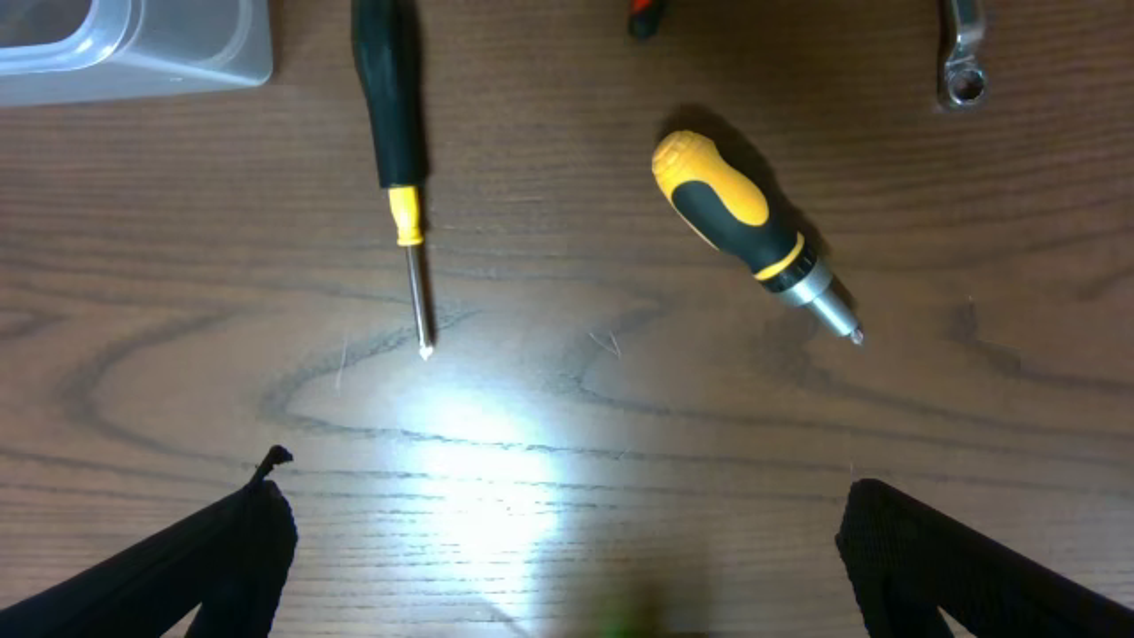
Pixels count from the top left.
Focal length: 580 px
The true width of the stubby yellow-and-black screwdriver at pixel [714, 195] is 2.2 cm.
